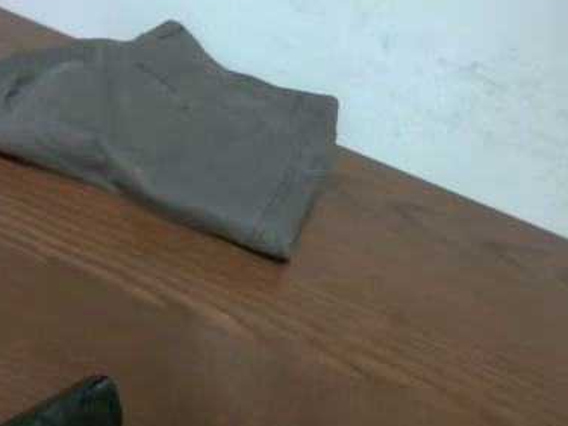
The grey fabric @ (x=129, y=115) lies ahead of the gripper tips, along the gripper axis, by 13.4 inches.
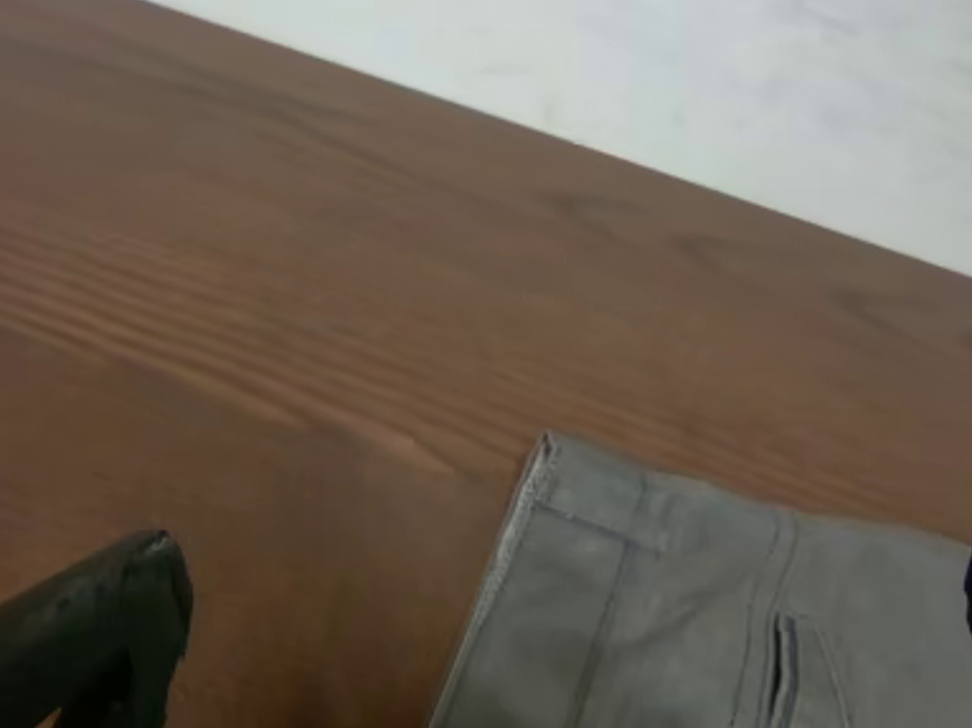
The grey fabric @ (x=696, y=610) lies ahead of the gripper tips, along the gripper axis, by 5.7 inches.
